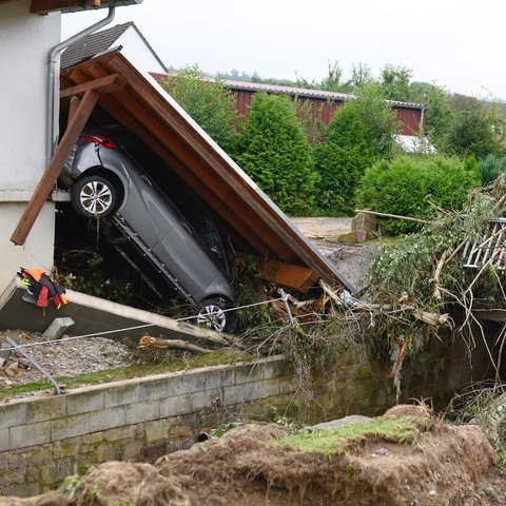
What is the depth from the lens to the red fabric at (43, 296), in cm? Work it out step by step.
Opposite edges: (43, 286), (41, 307)
Real size parallel to the image plane ≈ 25.3 cm
Size in the image = sqrt((43 - 41)^2 + (307 - 286)^2) = 21 px
Focal length ≈ 770 px
Distance from the camera = focal length * real size / size in the image = 770 * 25.3 / 21 = 927.7 cm
